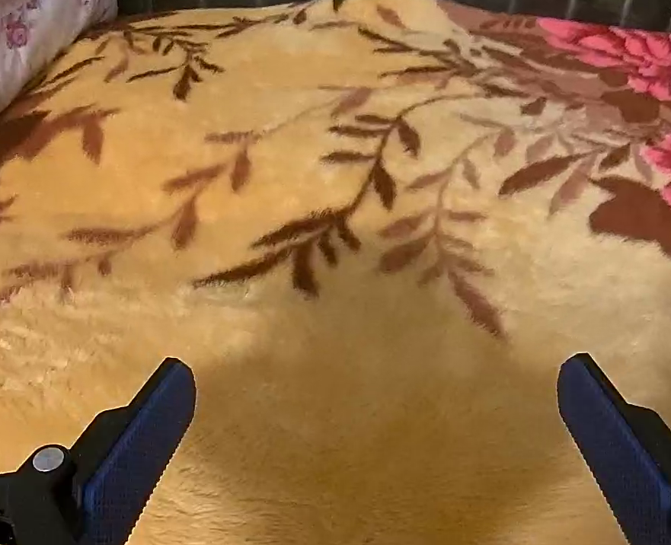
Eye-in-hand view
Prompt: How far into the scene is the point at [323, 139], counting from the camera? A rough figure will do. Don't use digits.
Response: thirty-four centimetres

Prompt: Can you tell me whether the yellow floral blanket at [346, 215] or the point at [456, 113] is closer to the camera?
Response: the yellow floral blanket at [346, 215]

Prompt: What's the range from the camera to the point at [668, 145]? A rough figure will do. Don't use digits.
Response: thirty-eight centimetres

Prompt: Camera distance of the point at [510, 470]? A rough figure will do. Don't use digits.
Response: sixteen centimetres

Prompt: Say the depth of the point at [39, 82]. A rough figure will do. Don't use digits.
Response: forty centimetres

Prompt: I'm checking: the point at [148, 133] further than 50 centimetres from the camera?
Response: no

